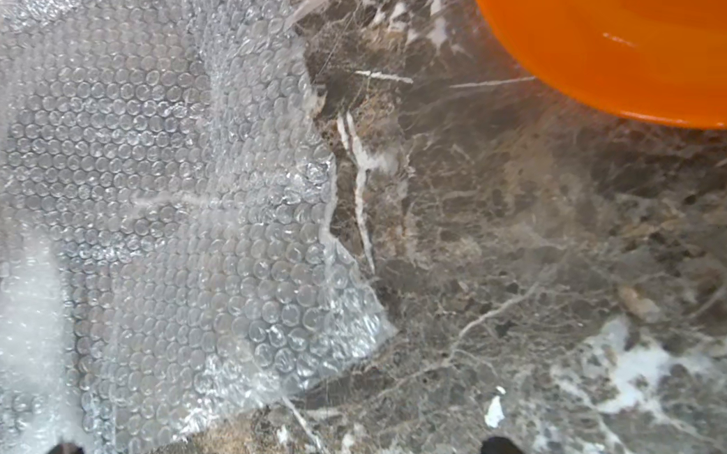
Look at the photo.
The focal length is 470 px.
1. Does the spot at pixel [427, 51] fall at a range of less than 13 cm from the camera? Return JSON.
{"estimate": false}
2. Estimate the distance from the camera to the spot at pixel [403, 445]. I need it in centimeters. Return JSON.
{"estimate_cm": 20.9}
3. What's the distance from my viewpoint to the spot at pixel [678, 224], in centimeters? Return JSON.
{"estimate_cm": 15.9}
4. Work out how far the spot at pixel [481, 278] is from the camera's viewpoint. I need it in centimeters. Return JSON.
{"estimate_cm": 19.0}
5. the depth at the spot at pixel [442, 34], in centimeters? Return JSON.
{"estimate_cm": 19.7}
